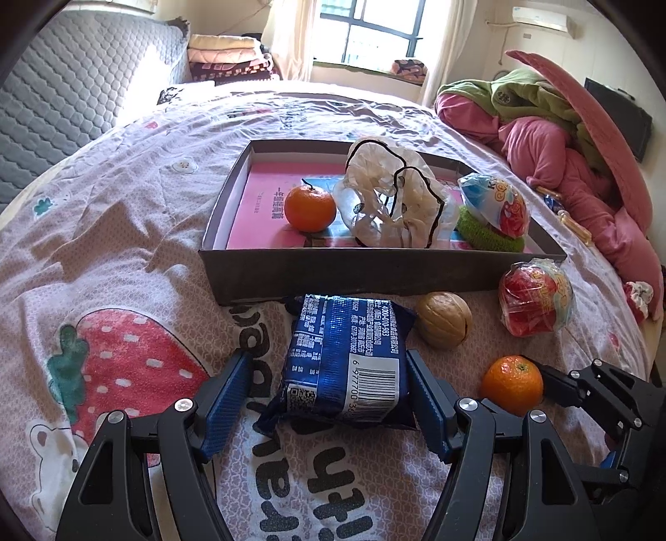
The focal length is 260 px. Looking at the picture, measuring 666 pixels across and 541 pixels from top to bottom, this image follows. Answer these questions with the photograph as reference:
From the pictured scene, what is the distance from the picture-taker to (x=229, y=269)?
0.404ft

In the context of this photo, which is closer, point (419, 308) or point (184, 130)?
point (419, 308)

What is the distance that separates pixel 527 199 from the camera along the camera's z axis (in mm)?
366

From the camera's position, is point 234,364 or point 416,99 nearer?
point 234,364

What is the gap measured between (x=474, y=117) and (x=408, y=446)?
1052 millimetres

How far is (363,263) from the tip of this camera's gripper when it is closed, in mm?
50

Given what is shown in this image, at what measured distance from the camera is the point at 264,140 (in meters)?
0.272

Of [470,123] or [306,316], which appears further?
[470,123]

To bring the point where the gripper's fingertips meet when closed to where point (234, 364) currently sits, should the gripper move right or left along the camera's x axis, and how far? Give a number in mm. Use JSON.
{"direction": "left", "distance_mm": 39}

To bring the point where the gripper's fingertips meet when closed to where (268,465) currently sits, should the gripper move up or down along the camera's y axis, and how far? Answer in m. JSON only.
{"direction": "down", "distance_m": 0.038}

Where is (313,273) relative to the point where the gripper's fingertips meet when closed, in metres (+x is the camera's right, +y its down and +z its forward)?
(-0.008, -0.041, 0.001)

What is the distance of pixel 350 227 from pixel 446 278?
71 mm

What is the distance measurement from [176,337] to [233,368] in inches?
1.50

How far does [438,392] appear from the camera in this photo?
0.265ft

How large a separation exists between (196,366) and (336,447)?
72 millimetres

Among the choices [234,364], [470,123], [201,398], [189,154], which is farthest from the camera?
[470,123]

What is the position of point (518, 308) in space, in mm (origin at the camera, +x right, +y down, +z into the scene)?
(115, 14, 125)

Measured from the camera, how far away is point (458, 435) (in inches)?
2.47

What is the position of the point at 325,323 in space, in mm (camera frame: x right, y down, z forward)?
(-1, 16, 107)

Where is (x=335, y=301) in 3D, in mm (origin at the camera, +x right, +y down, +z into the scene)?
(3, 7, 116)

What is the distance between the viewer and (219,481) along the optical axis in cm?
7.3

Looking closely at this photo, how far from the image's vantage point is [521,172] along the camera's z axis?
0.531m

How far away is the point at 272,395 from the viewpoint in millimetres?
103

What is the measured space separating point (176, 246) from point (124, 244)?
59mm

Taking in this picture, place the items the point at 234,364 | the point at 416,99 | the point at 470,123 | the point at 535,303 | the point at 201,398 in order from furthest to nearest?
1. the point at 416,99
2. the point at 470,123
3. the point at 535,303
4. the point at 234,364
5. the point at 201,398

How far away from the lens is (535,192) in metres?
0.475

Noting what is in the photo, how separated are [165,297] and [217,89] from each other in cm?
111.5
